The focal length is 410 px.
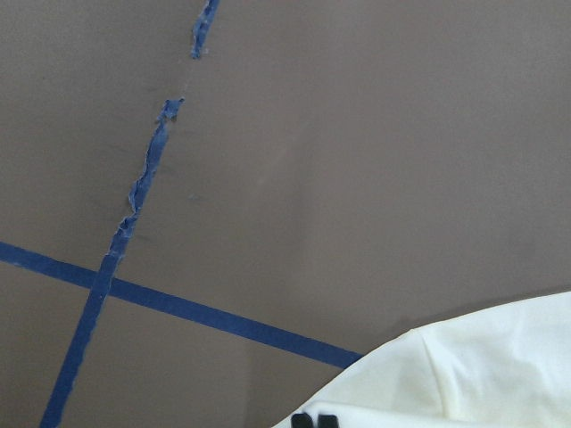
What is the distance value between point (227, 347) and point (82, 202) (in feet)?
0.385

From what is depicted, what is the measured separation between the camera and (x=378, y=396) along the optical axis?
8.58 inches

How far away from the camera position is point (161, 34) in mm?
259

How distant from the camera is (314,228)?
0.237 meters

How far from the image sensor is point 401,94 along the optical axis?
0.832ft

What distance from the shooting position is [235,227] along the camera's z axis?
0.237 m

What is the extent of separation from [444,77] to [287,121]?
0.333ft

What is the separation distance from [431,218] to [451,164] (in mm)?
35

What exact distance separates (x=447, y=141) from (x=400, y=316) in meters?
0.107

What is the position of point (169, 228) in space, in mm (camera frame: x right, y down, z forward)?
(-66, 7, 236)

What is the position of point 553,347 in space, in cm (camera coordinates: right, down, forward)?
(14.4, 7.1, 22.2)

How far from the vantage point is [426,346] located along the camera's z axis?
0.220 m

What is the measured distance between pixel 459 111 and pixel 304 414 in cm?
19.2

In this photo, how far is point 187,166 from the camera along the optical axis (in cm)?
24.4

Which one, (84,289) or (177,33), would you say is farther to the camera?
(177,33)

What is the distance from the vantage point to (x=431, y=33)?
0.262 m

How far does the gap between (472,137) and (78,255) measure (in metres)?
0.239

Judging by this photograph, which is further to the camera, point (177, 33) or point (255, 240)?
point (177, 33)

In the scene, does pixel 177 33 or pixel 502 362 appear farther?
pixel 177 33

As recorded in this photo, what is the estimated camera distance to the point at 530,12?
0.266 m

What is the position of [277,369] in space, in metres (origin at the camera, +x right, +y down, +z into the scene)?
(-0.004, 0.082, 0.222)
